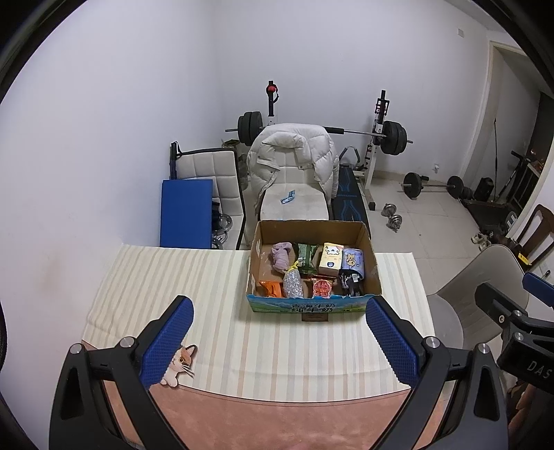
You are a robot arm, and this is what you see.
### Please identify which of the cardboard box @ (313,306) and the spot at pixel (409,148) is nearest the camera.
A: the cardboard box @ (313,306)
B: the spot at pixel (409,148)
A

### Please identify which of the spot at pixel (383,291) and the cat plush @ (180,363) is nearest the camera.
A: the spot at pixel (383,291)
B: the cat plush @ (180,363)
B

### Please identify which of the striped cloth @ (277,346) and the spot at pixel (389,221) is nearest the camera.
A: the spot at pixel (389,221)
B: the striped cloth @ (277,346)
B

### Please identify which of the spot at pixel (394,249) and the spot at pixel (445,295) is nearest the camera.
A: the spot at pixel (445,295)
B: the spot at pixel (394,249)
A

